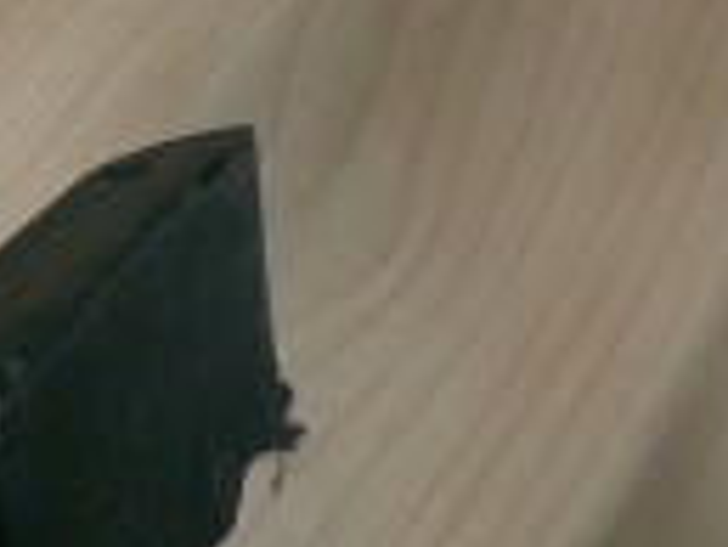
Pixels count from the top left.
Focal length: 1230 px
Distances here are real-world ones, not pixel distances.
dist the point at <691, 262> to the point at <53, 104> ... 10.0 cm
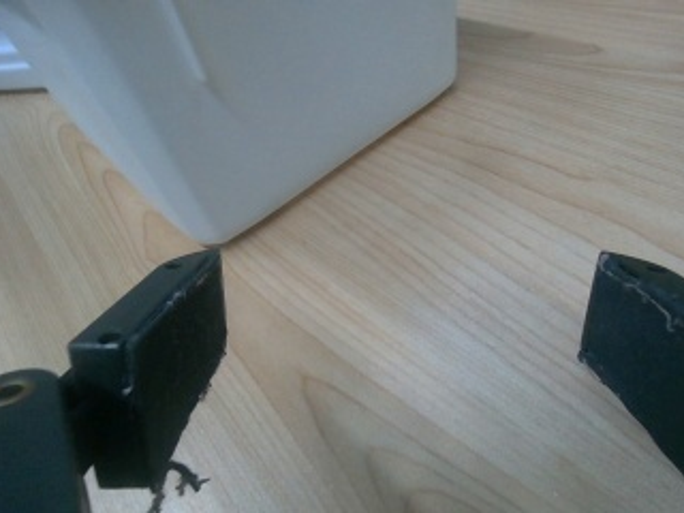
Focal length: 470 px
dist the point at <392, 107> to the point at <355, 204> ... 5.1 cm
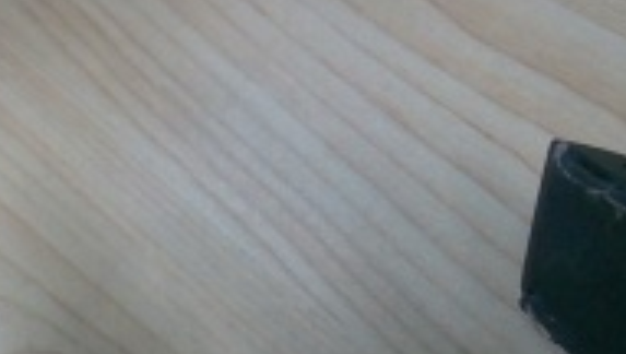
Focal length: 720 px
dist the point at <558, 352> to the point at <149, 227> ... 7.1 cm
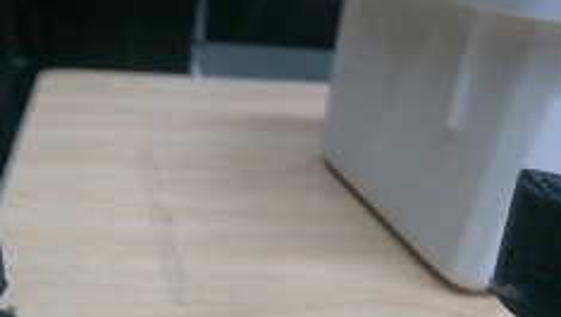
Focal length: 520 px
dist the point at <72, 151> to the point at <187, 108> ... 12.7 cm
